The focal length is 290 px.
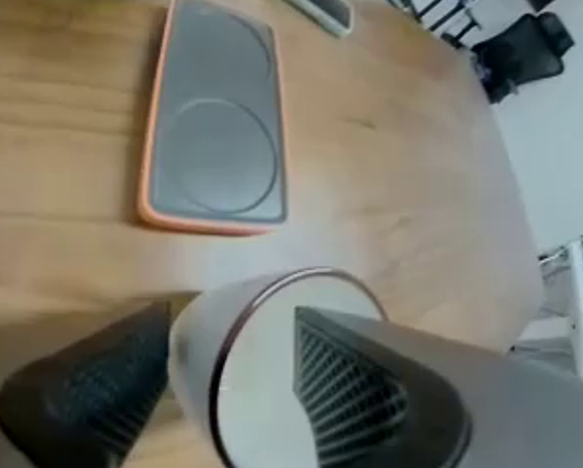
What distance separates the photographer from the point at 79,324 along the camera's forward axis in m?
0.129

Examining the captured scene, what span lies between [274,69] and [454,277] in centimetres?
30.8

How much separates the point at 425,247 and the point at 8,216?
1.164 ft

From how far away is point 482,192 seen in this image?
0.457 metres

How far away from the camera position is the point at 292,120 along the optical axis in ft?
0.780

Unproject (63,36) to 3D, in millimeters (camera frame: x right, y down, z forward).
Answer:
(-152, -128, 131)

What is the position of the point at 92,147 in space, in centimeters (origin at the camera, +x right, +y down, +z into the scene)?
(-11.5, -4.6, 14.1)

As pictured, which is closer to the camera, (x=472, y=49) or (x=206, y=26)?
(x=206, y=26)

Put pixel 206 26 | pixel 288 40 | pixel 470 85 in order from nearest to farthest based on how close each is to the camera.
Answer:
1. pixel 206 26
2. pixel 288 40
3. pixel 470 85

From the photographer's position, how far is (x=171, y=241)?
164 millimetres

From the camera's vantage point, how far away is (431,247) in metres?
0.327

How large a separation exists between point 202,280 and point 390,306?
0.566 ft

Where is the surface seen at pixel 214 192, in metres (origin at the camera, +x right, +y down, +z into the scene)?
(-0.044, -0.023, 0.164)

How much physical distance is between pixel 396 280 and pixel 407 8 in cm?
330.3

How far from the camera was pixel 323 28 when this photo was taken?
296mm

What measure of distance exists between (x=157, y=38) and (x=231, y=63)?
0.063 meters

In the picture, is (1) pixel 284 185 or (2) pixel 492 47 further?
(2) pixel 492 47

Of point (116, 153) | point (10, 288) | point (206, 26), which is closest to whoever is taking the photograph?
point (10, 288)

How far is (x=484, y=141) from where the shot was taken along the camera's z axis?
1.737 ft

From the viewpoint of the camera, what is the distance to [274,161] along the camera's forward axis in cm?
19.3

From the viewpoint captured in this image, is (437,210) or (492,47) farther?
(492,47)

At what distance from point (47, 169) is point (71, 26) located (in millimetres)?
111

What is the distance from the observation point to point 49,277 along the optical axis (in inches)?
4.79
